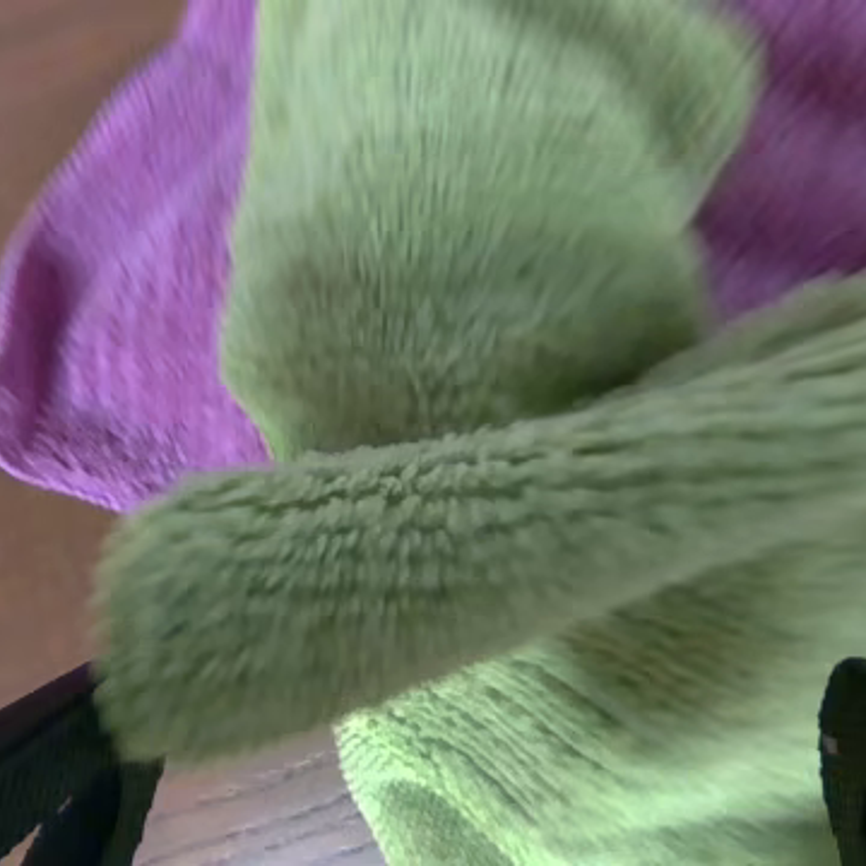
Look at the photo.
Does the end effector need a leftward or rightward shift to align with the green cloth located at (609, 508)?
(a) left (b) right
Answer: b
